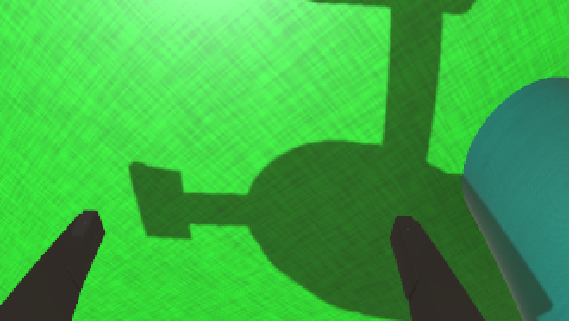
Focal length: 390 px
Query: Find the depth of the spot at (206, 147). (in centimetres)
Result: 14 cm
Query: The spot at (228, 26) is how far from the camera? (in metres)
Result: 0.12 m
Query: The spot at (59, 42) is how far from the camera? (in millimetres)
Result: 118 mm
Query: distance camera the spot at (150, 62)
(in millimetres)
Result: 124 mm
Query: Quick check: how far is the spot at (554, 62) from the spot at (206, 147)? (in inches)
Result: 5 in
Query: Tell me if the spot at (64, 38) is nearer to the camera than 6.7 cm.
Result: nope
